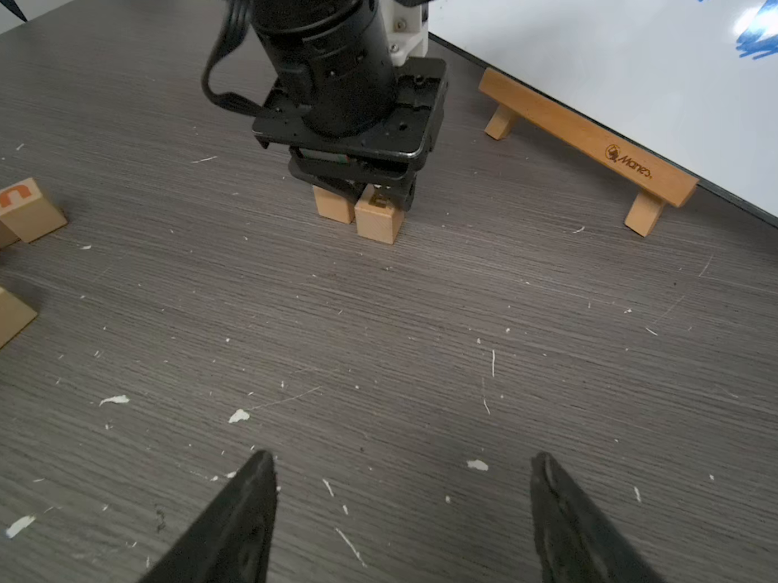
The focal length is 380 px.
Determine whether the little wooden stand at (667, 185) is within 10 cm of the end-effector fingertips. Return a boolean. false
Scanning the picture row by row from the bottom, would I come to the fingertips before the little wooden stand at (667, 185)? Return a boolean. true
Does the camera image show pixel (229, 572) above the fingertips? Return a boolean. false
